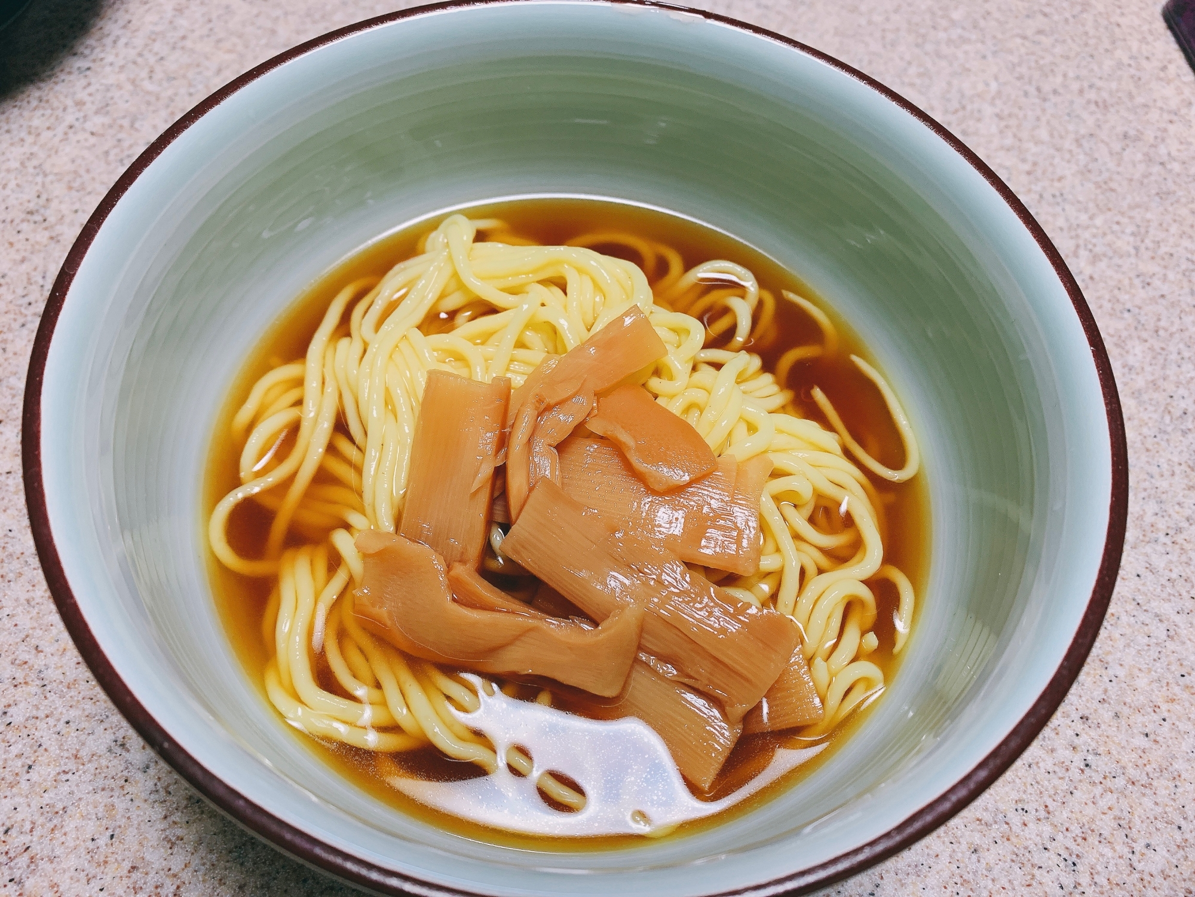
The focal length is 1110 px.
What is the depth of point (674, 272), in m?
0.251
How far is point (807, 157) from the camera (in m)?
0.222
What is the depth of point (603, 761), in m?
0.201
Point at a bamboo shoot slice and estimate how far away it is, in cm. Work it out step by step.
Pixel: (667, 593)
Opposite edges: (523, 514), (774, 679)
Apparent span = sqrt((774 - 523)**2 + (679 - 514)**2) = 300 px
Physical span ~ 5.3 cm
Distance = focal length * physical span / apparent span = 1110 * 5.3 / 300 = 19.6 cm
